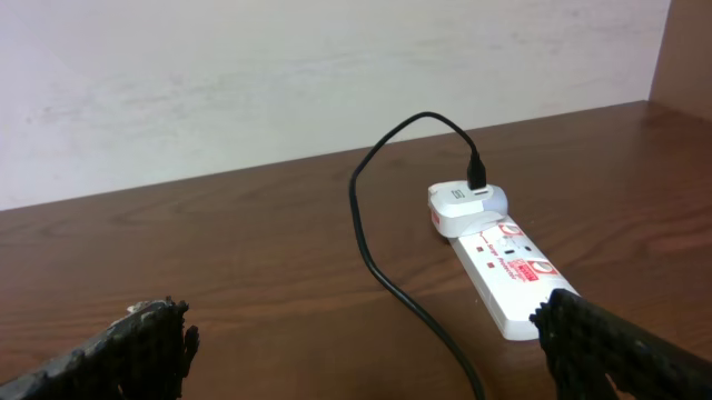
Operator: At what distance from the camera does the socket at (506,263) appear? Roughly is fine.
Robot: 31 centimetres
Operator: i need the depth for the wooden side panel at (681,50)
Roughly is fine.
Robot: 56 centimetres
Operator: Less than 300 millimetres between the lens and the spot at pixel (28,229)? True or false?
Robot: false
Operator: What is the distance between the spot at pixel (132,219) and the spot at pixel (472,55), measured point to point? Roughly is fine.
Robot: 58 centimetres
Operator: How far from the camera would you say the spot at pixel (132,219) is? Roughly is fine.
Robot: 53 centimetres
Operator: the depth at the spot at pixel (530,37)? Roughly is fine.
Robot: 57 centimetres
